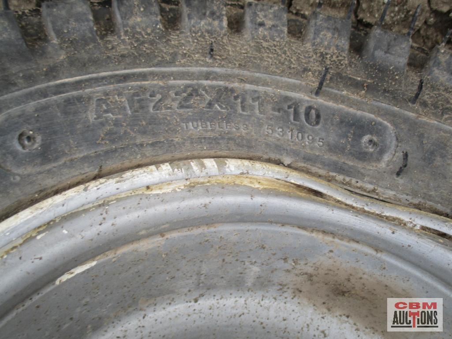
1. 10 millimeters wide hole, the tread lug at (386, 52) pass or not
Yes or no?
No
